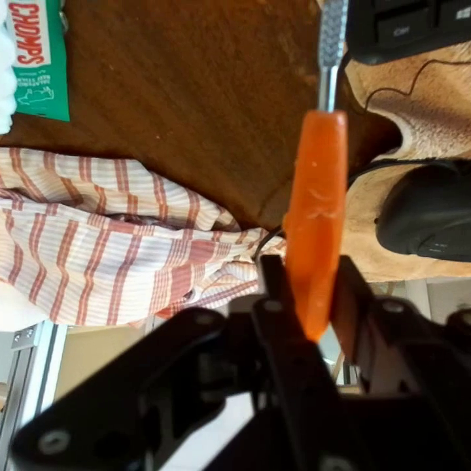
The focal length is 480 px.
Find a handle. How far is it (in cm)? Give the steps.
Position in the image: (313, 223)
Opposite edges: (283, 220), (342, 228)
Span in the image = √((342 − 283)² + (228 − 220)²) = 60 px
True span ≈ 1.9 cm
Distance = focal length × true span / span in the image = 480 × 1.9 / 60 = 15.2 cm
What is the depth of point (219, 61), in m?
0.28
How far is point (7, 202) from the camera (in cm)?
40.7
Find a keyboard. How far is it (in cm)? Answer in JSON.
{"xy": [397, 28], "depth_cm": 19.9}
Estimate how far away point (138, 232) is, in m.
0.42
